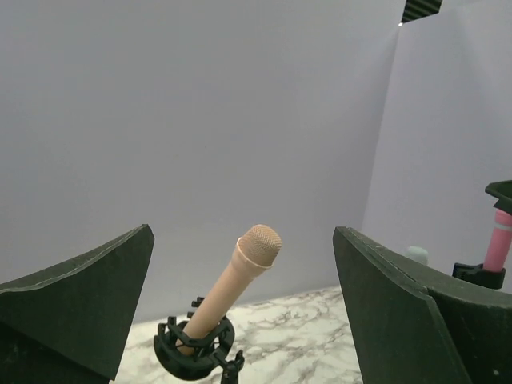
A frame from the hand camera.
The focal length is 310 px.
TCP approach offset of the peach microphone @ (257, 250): 4 in
